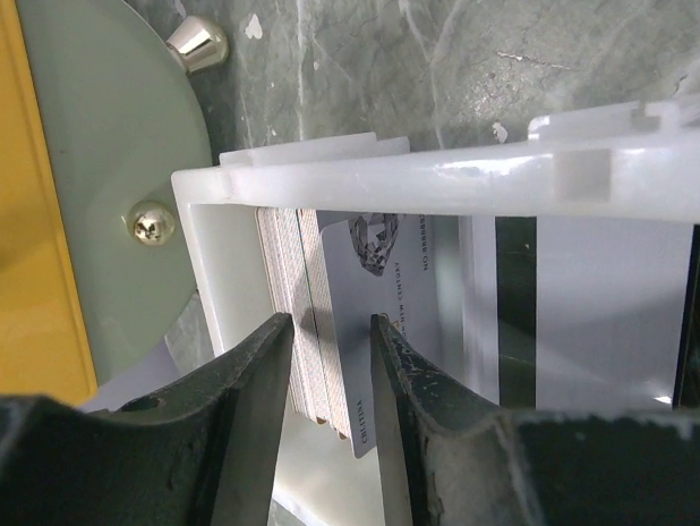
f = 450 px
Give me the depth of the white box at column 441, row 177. 0.081 m.
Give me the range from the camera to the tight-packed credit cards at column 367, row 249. 0.136 m.
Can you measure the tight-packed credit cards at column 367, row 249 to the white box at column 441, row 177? 0.057 m.
